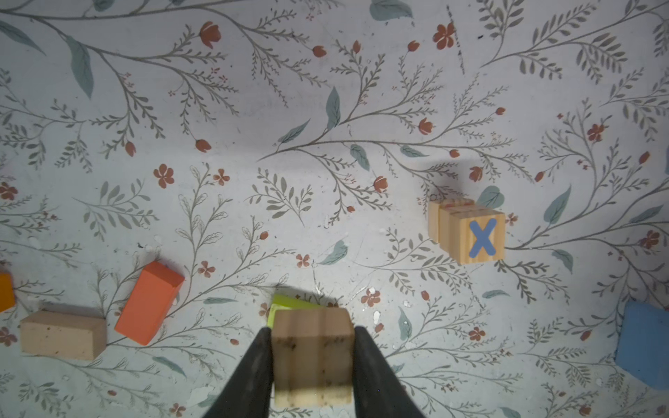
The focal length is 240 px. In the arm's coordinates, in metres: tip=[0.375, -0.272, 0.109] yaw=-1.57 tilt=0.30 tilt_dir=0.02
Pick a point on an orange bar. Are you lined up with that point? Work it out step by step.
Orange bar: pixel (159, 282)
Spot straight below the gripper: (314, 342)
Error right in the picture: about -0.123 m
Error up in the picture: about -0.021 m, ignoring height (the point only appears above the landing spot because of the viewpoint)
Picture right, in the arm's axes = (cos(yaw), sin(yaw)) = (cos(-1.57), sin(-1.57)) = (0.001, -1.000)
Picture up, in the arm's axes = (-sin(yaw), cos(yaw)) = (1.000, 0.001)
Move = error right * picture right + error up * picture up = -0.123 * (0.001, -1.000) + (-0.021) * (1.000, 0.001) = (-0.021, 0.123) m
Goal = tip + move = (0.375, -0.272) + (-0.021, 0.123) = (0.354, -0.149) m
Distance to move = sqrt((-0.021)^2 + 0.123^2) = 0.125 m
Lined up (within 0.02 m)? 0.125 >= 0.02, so no
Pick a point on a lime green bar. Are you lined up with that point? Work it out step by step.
Lime green bar: pixel (282, 302)
Spot straight below the gripper: (314, 342)
Error right in the picture: about -0.027 m
Error up in the picture: about -0.041 m, ignoring height (the point only appears above the landing spot because of the viewpoint)
Picture right, in the arm's axes = (cos(yaw), sin(yaw)) = (cos(-1.57), sin(-1.57)) = (0.001, -1.000)
Picture up, in the arm's axes = (-sin(yaw), cos(yaw)) = (1.000, 0.001)
Move = error right * picture right + error up * picture up = -0.027 * (0.001, -1.000) + (-0.041) * (1.000, 0.001) = (-0.041, 0.027) m
Goal = tip + move = (0.375, -0.272) + (-0.041, 0.027) = (0.334, -0.245) m
Distance to move = sqrt((-0.041)^2 + 0.027^2) = 0.049 m
Lined up (within 0.02 m)? 0.049 >= 0.02, so no
